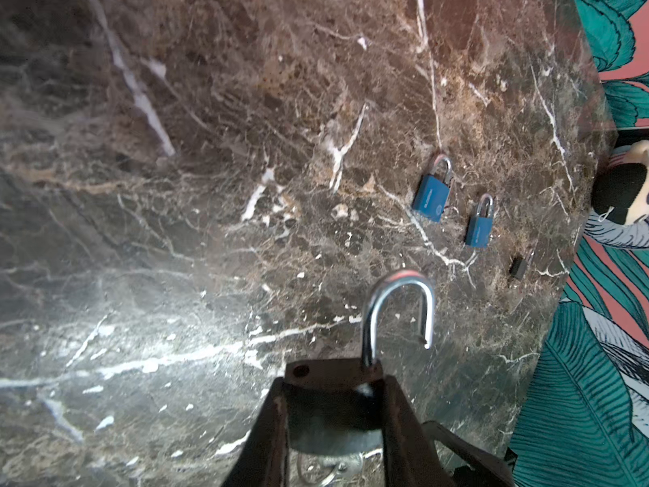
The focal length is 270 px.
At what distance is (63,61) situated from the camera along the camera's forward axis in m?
0.13

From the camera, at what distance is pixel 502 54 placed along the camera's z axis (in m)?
0.29

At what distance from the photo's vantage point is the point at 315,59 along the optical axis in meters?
0.19

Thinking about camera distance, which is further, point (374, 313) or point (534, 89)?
point (534, 89)

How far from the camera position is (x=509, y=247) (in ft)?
1.30

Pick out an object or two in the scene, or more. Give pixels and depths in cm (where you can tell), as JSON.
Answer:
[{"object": "metal ring", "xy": [330, 468]}, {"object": "dark padlock", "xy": [330, 380], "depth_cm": 8.5}]

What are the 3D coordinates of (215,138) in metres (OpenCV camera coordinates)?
(-0.066, -0.060, 0.172)

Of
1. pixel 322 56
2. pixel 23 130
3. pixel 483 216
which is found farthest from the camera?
pixel 483 216

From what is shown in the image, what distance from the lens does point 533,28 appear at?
0.31 m

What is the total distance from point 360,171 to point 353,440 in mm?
185

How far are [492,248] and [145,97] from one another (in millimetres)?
406

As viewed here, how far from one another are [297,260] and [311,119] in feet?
0.33

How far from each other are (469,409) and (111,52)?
573 mm

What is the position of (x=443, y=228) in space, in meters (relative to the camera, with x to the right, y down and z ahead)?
(0.138, -0.017, 0.304)

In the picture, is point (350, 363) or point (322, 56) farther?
point (322, 56)

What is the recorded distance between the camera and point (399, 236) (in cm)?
27.1

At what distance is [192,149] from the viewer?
0.548 feet

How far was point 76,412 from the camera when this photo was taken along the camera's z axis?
6.68 inches
